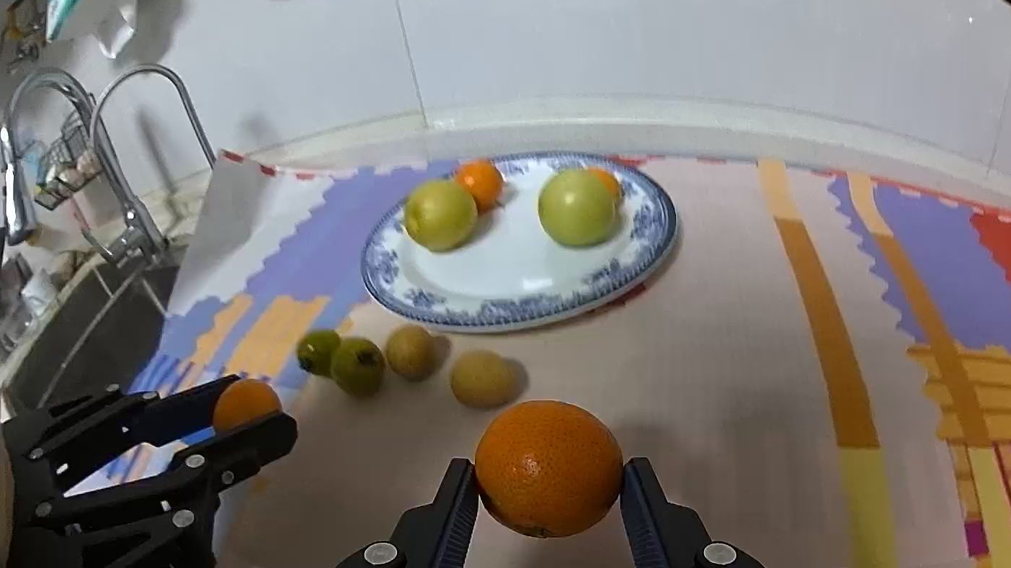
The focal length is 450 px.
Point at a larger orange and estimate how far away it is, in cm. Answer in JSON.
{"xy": [548, 466], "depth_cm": 10.3}
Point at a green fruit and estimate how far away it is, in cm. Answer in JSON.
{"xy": [576, 206], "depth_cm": 25.7}
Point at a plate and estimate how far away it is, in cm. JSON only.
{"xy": [512, 278], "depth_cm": 26.5}
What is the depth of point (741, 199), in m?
0.308
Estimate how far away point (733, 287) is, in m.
0.244
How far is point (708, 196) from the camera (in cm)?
31.3
